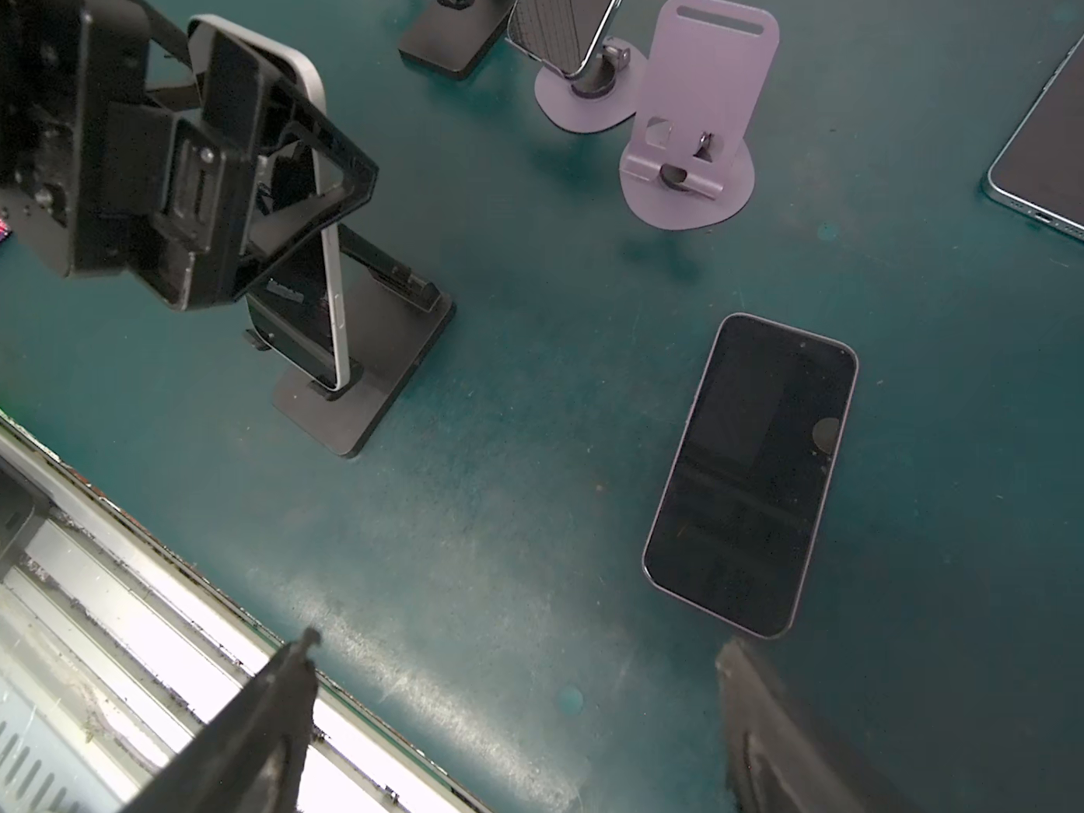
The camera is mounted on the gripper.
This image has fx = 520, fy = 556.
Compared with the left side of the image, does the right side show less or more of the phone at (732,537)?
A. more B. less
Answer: A
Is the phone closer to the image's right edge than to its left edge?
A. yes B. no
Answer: A
